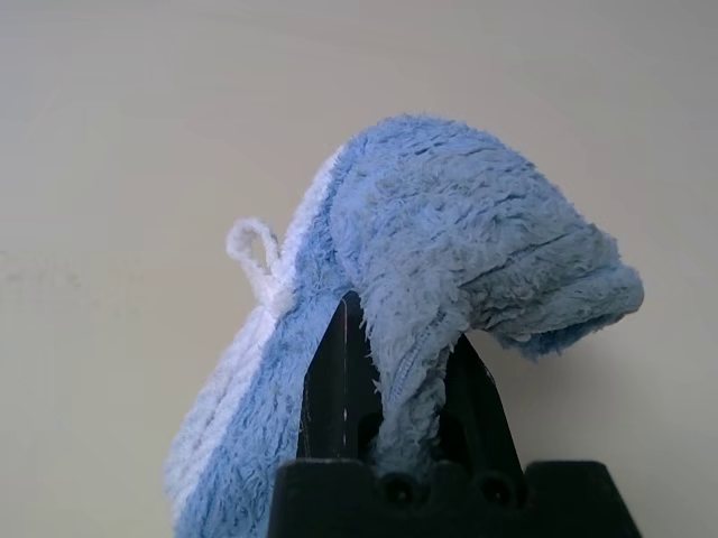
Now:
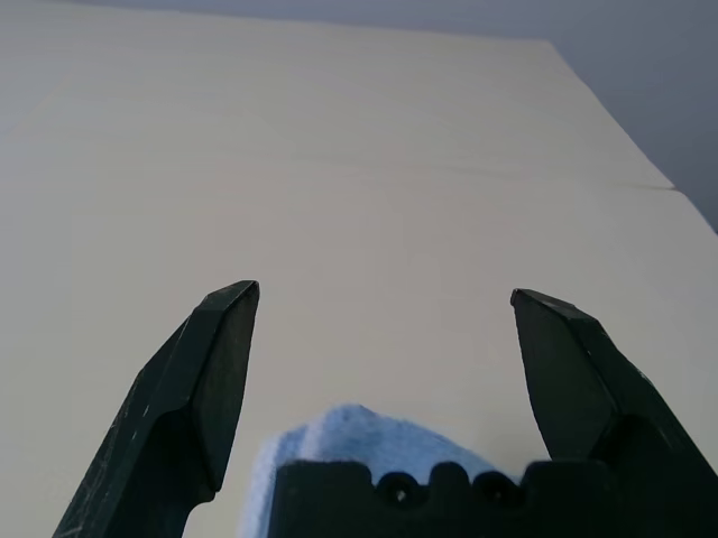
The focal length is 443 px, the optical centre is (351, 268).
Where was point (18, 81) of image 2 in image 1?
out of view
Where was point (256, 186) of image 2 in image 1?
[424, 98]
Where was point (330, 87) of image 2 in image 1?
out of view
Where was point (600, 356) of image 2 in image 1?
on the gripper
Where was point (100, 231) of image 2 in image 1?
[264, 138]
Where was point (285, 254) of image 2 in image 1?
hidden
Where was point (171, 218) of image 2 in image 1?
[333, 130]
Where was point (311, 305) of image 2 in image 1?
hidden
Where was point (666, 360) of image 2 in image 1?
out of view
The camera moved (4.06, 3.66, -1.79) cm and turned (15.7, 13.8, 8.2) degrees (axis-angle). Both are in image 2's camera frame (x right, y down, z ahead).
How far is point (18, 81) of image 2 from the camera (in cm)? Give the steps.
In image 1: out of view, so can't triangulate
Depth ~ 56.9 cm
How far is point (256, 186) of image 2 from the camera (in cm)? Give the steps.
In image 1: (424, 98)
Lens distortion: small
Without the rotation = (424, 98) rotated by (-15.7, -13.8, -8.2) degrees = (300, 227)
Shift in x = 300 - 256 = 44 px
Pixels from centre = 300 - 351 = -51 px
Depth = (focal length * move right - pixels from centre * move ahead) / shift = (443 * 4.06 - (-51) * (-1.79)) / 44 = (1798.58 - 91.29) / 44 = 1707.29 / 44 = 38.8 cm
